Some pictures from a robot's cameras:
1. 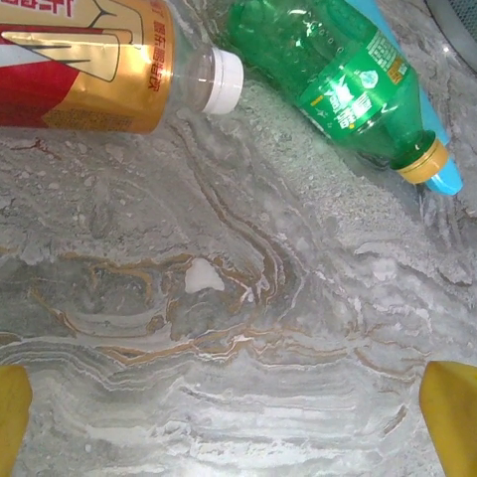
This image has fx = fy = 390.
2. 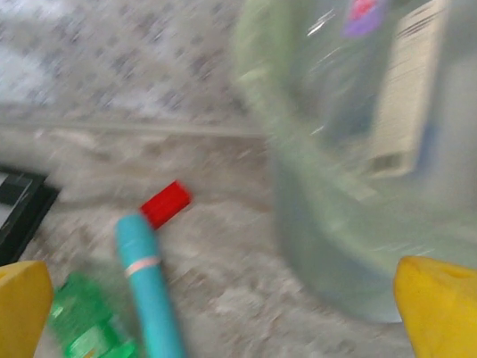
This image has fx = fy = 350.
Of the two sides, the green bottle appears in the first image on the right.
